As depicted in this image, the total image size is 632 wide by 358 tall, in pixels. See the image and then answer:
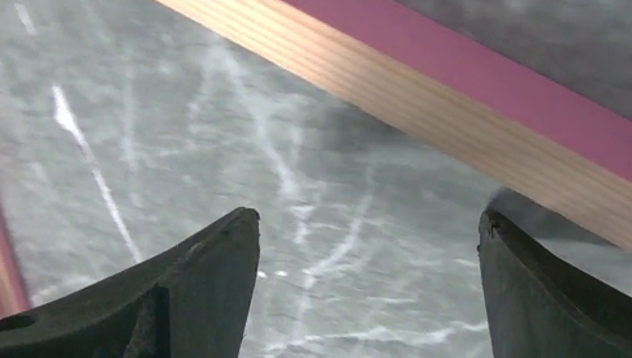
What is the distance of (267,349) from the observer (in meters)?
0.259

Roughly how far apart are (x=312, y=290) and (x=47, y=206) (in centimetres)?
13.8

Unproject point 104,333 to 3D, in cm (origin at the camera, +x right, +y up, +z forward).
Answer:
(-2.5, -1.9, 7.4)

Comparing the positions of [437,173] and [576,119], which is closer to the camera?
[576,119]

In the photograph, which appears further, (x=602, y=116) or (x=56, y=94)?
(x=56, y=94)

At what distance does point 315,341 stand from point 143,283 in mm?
149

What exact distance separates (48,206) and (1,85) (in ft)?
0.220

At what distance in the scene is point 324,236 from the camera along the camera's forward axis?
0.187m

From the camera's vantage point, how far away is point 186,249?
11.4 centimetres

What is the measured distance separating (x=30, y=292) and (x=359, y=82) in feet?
1.024

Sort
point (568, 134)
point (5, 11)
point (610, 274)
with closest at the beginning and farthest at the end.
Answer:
point (568, 134) → point (610, 274) → point (5, 11)

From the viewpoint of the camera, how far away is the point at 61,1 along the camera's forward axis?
0.178m

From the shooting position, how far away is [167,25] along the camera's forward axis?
0.530ft

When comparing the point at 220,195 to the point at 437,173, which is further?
the point at 220,195

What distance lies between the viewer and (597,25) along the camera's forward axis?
10.2cm

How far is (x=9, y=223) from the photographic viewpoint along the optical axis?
0.306 m

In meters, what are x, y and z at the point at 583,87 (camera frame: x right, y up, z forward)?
(0.056, 0.019, 0.111)

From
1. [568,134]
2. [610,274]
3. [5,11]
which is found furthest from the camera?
[5,11]

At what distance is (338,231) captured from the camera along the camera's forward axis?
18.2 centimetres

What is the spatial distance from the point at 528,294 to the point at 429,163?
0.193ft

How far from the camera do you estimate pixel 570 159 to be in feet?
0.340

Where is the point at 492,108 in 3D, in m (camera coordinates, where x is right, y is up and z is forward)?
(0.034, 0.014, 0.106)

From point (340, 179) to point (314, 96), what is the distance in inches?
1.08
